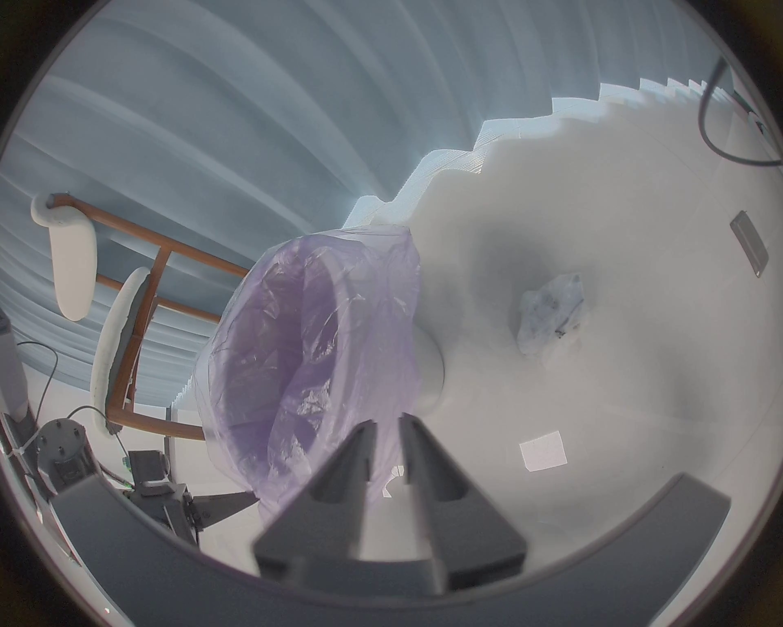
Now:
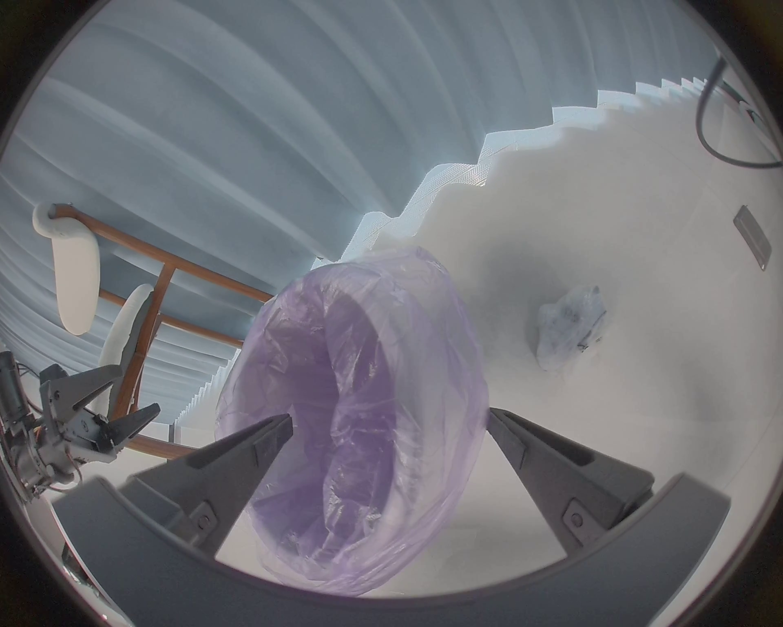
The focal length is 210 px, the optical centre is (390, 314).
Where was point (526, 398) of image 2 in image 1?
[505, 380]
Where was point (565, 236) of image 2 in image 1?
[554, 225]
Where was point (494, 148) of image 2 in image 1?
[491, 135]
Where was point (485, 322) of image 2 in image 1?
[469, 306]
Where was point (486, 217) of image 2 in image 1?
[477, 204]
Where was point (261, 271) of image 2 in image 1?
[256, 253]
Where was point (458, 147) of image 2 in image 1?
[454, 134]
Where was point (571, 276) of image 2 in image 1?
[557, 266]
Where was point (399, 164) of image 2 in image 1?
[393, 149]
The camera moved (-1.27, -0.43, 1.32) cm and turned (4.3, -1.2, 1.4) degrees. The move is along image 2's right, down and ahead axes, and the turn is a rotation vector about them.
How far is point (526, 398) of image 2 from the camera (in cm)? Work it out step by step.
Match in image 1: (505, 380)
Lens distortion: too large to triangulate
Estimated depth ≈ 24.2 cm
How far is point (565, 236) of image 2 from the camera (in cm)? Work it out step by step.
Match in image 1: (554, 225)
Lens distortion: too large to triangulate
Estimated depth ≈ 26.7 cm
